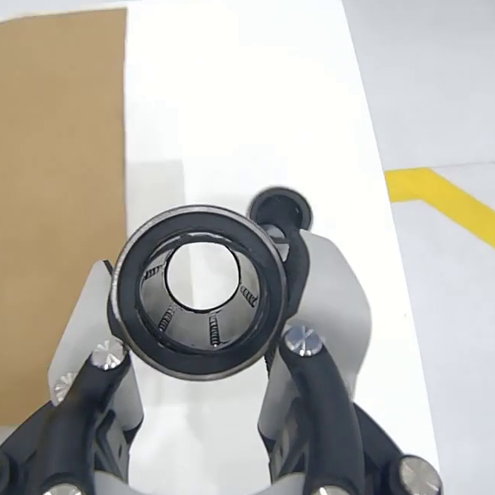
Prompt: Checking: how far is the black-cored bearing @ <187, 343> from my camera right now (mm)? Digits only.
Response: 109

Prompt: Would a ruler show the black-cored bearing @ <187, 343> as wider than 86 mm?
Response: nope

